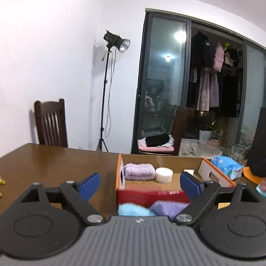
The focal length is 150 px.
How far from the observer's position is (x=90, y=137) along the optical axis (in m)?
1.992

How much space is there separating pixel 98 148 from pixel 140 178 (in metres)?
1.456

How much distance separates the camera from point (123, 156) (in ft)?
1.732

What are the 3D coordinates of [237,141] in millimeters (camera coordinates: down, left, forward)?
(134, -1719, 2103)

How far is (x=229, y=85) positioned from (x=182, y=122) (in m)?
2.248

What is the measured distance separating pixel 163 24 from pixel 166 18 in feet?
0.394

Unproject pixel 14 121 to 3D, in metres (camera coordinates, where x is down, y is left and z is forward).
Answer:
(-0.059, 0.590, 0.591)

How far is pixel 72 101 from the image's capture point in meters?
1.362

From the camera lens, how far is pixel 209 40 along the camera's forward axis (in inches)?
86.41

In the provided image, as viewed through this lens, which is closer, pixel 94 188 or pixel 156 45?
pixel 94 188

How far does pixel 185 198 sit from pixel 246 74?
2.500 metres

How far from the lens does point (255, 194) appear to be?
0.066 meters

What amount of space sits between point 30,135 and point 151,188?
0.735m

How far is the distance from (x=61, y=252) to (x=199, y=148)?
3415 mm

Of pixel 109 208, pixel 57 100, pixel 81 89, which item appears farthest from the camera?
pixel 81 89

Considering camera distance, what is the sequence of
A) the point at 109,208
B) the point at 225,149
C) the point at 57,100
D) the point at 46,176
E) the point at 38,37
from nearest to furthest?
the point at 109,208 → the point at 46,176 → the point at 38,37 → the point at 57,100 → the point at 225,149

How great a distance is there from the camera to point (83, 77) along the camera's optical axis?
1517 mm

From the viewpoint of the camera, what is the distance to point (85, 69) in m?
1.544

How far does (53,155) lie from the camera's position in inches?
24.16

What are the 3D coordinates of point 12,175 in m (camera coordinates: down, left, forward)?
(0.142, 0.423, 0.392)

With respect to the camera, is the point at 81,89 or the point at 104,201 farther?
the point at 81,89

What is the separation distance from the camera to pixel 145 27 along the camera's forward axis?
1.728m

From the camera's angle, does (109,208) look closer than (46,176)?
Yes
